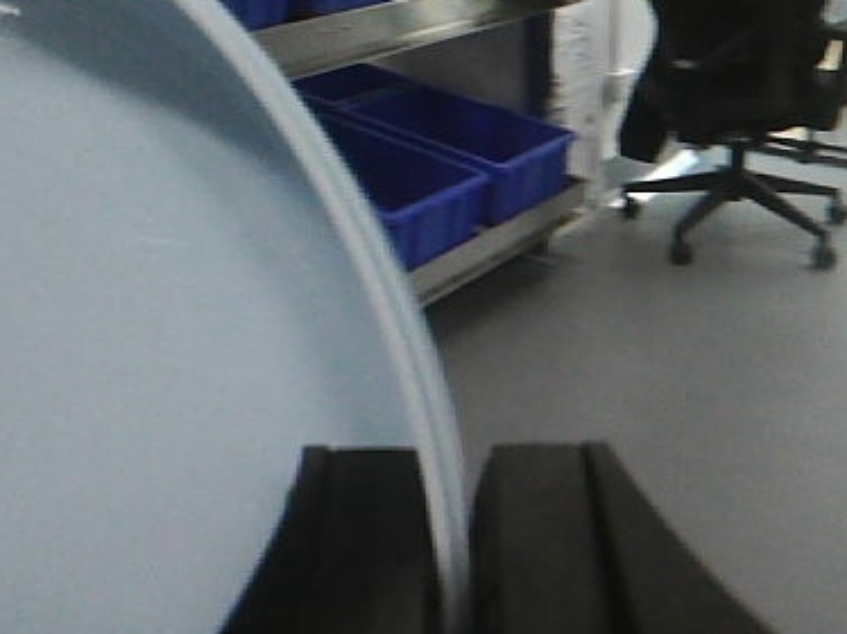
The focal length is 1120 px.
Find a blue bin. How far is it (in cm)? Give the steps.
Position in the image: (519, 150)
Edge pixels: (367, 123), (561, 188)
Span in pixels = √((561 - 367)² + (188 - 123)²) = 205 px
Actual span ≈ 47.6 cm
Depth = focal length · actual span / span in pixels = 1120 · 47.6 / 205 = 260.1 cm
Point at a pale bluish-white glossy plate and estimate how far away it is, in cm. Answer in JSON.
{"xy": [60, 275], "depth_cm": 16.3}
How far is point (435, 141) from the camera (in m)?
2.759
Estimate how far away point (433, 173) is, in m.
2.498
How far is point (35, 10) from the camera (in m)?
0.174
